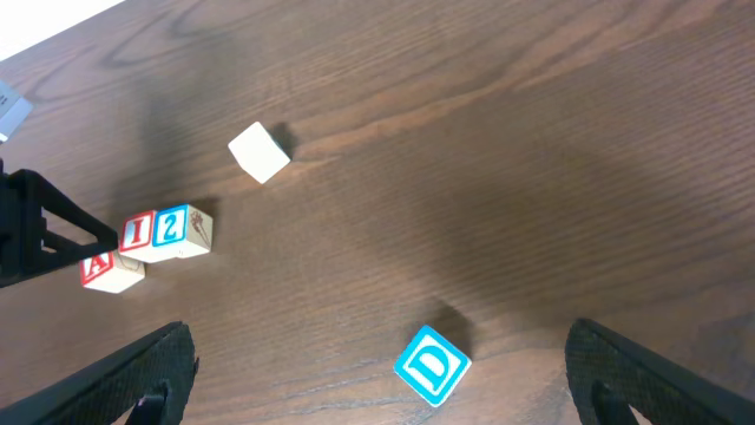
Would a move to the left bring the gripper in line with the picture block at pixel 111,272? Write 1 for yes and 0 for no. 1
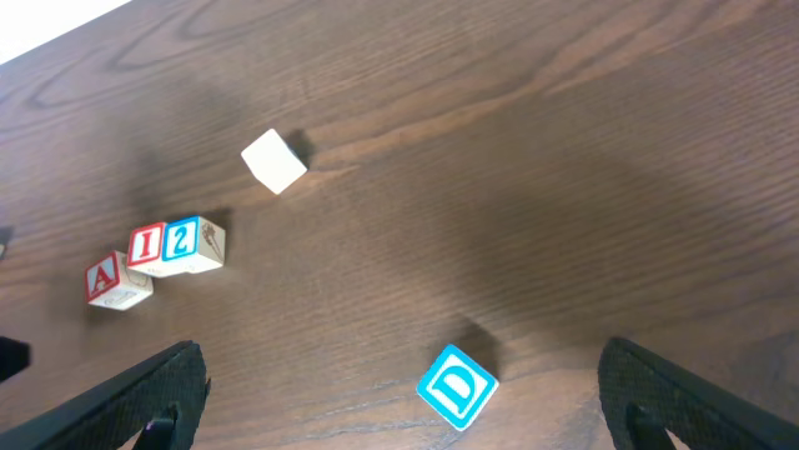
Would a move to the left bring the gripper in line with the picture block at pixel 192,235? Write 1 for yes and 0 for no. 1
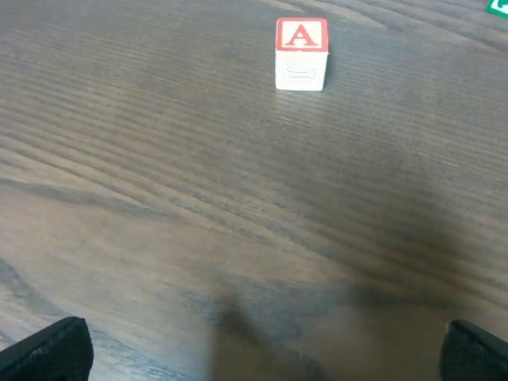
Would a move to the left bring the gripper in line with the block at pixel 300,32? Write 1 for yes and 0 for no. 0
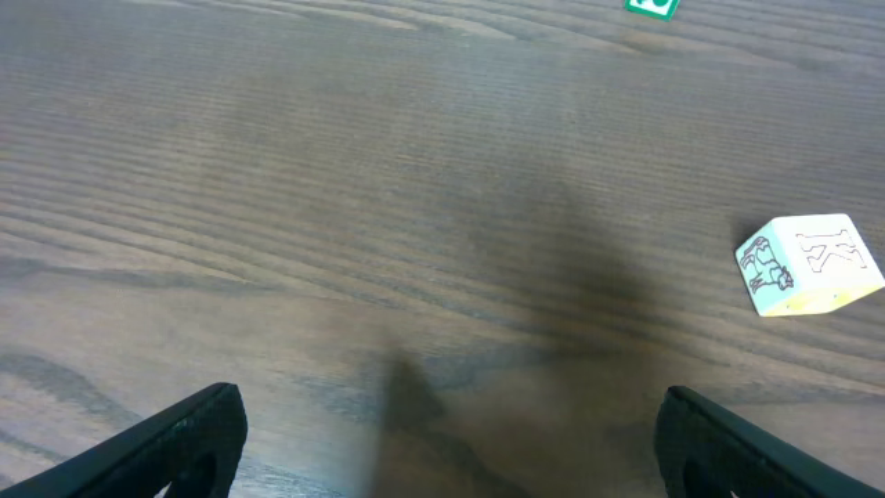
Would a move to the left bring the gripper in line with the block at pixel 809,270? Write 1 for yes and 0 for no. 0
